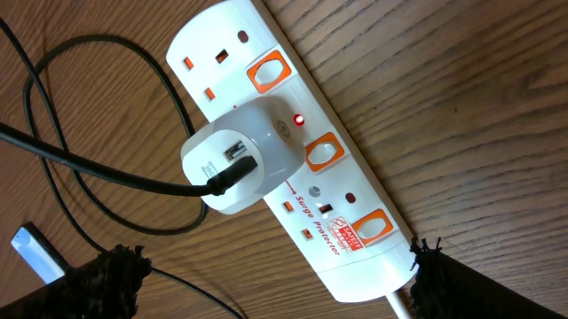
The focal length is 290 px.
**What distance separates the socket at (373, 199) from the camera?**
About 167 mm

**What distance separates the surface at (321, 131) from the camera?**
About 163 mm

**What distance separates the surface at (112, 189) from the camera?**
About 288 mm

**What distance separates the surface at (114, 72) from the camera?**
About 230 mm

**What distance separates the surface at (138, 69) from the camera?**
About 221 mm

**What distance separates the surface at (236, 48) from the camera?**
About 159 mm

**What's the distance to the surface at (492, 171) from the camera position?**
About 158 mm

